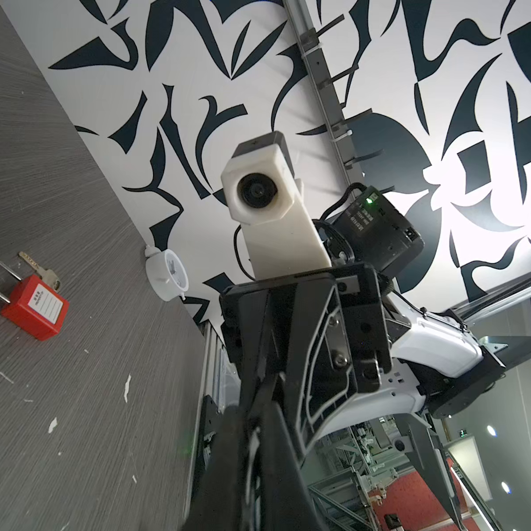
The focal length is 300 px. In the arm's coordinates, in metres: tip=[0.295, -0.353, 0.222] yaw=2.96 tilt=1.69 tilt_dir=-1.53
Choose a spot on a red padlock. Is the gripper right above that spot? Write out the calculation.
Red padlock: pixel (35, 308)
Spot straight below the gripper: left of the image
Offset right in the image ≈ -0.064 m (measured in the arm's xy plane; from this camera angle, the point appears right of the landing spot)
Offset up in the image ≈ 0.171 m
Image right, in the arm's axes = (cos(yaw), sin(yaw)) = (cos(2.96), sin(2.96)) = (-0.984, 0.181)
Image up, in the arm's axes = (-sin(yaw), cos(yaw)) = (-0.181, -0.984)
Move = offset right × image right + offset up × image up = -0.064 × (-0.984, 0.181) + 0.171 × (-0.181, -0.984) = (0.032, -0.180) m
Target = tip + move = (0.295, -0.353) + (0.032, -0.180) = (0.327, -0.533) m
Length of the move = √(0.032² + (-0.180)²) = 0.183 m
Lined up (within 0.02 m)? 0.183 ≥ 0.02, so no
